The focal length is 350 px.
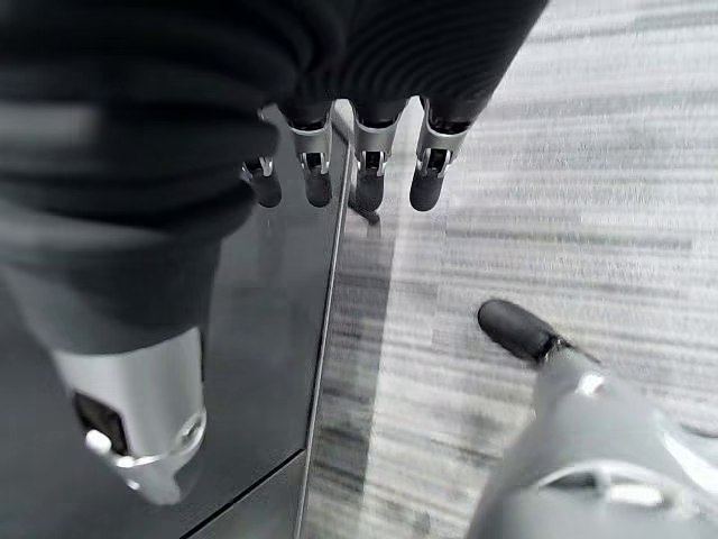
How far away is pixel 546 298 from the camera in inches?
20.56

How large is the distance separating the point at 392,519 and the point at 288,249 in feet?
1.641

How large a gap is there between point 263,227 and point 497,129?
45.9 centimetres

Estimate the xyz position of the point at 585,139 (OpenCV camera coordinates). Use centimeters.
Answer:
(35.6, -21.4, 51.8)

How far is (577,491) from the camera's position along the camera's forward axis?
6.41 inches

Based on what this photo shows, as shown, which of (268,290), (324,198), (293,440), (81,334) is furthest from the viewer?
(293,440)

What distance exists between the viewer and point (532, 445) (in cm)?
22.5

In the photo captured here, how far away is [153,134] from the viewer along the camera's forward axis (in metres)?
0.047

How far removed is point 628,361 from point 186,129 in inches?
23.92

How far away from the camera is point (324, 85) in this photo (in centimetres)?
8.3

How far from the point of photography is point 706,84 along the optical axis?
0.469 m

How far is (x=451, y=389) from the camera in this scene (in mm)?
563

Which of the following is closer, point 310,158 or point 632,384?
point 310,158

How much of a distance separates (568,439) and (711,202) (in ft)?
1.570

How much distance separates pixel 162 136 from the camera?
0.156 ft

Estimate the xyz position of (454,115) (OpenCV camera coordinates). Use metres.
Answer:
(0.037, -0.055, 0.114)

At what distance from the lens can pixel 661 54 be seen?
490 mm

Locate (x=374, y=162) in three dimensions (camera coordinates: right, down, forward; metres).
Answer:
(0.015, -0.057, 0.163)

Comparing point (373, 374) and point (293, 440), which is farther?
point (373, 374)

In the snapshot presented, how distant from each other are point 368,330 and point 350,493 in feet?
0.920

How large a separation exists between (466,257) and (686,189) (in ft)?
0.956

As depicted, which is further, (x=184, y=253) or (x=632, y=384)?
(x=632, y=384)

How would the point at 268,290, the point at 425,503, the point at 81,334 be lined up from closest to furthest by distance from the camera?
1. the point at 81,334
2. the point at 268,290
3. the point at 425,503
